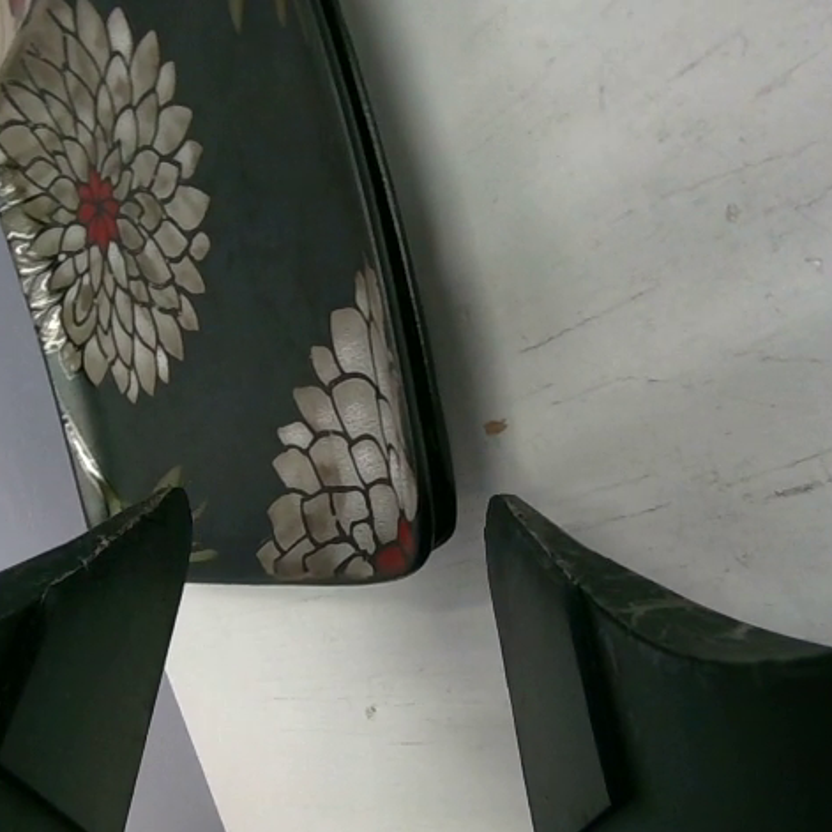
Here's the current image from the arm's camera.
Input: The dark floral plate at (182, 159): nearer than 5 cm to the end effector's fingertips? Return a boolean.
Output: false
